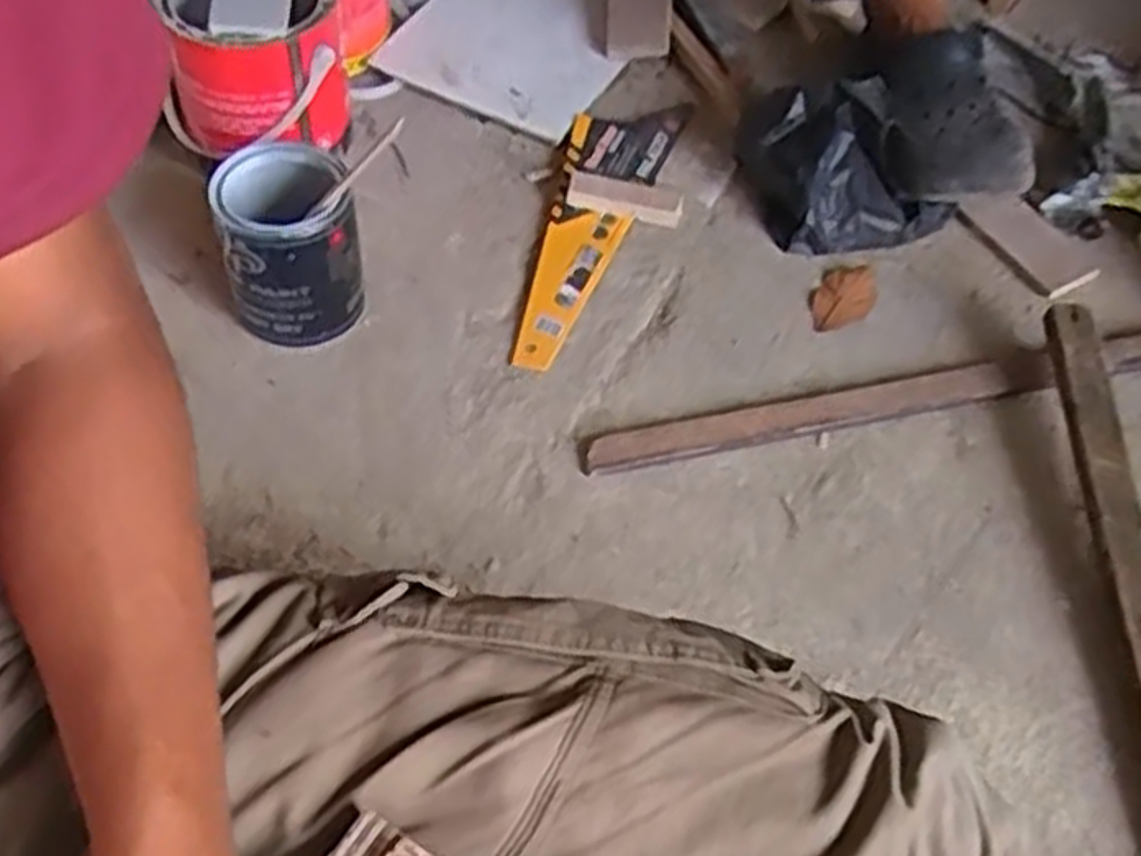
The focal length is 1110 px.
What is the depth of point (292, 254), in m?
0.848
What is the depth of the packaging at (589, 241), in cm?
100.5
